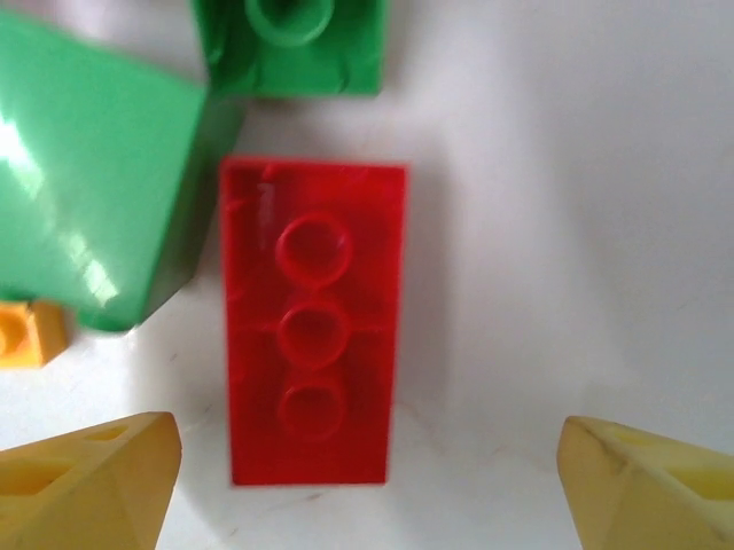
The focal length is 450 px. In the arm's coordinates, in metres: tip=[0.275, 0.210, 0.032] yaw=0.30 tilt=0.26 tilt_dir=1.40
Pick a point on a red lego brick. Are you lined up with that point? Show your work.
Red lego brick: pixel (312, 232)
Going straight down, the gripper lands at: (371, 436)
Error right in the image: about -0.012 m
Error up in the image: about 0.043 m
Image right, in the arm's axes = (cos(yaw), sin(yaw)) = (cos(0.30), sin(0.30)) = (0.955, 0.296)
Image up, in the arm's axes = (-sin(yaw), cos(yaw)) = (-0.296, 0.955)
Move = error right * image right + error up * image up = -0.012 * (0.955, 0.296) + 0.043 * (-0.296, 0.955) = (-0.024, 0.038) m
Target = tip + move = (0.275, 0.210) + (-0.024, 0.038) = (0.251, 0.248) m
Distance to move = sqrt((-0.024)^2 + 0.038^2) = 0.045 m
Lined up (within 0.02 m)? 0.045 >= 0.02, so no
